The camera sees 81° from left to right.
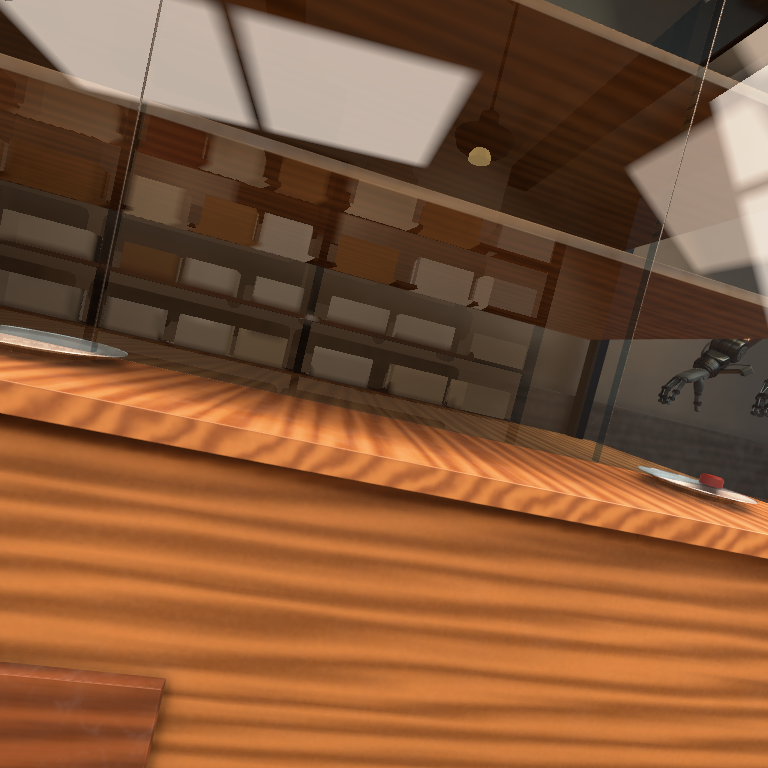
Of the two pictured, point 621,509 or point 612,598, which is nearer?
point 621,509

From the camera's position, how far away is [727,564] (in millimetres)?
756

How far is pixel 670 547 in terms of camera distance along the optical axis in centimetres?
73.4

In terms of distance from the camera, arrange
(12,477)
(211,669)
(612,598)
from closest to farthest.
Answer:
(12,477) → (211,669) → (612,598)

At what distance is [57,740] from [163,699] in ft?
0.427

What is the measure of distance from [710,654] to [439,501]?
22.54 inches

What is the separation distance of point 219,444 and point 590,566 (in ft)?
1.970

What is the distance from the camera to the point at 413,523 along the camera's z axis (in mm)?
659

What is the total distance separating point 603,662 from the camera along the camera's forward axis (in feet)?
2.411

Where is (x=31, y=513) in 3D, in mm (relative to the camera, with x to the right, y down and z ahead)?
(-456, 167, 575)

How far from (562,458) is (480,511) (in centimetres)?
43.4

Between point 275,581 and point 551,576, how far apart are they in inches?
16.78

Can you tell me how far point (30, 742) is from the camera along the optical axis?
1.911 ft

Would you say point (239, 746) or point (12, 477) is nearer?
point (12, 477)

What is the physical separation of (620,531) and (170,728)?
0.733 m

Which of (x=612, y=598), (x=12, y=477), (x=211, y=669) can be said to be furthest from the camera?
(x=612, y=598)

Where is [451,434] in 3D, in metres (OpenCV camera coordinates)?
(0.147, 0.110, 0.970)

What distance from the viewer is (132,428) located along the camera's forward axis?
21.16 inches

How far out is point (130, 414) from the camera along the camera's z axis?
53.6 centimetres

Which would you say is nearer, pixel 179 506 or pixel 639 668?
pixel 179 506

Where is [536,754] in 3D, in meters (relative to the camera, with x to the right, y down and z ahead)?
(0.251, 0.609, 0.731)

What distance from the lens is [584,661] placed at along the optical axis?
0.729m

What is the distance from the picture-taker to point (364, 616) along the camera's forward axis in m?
0.661
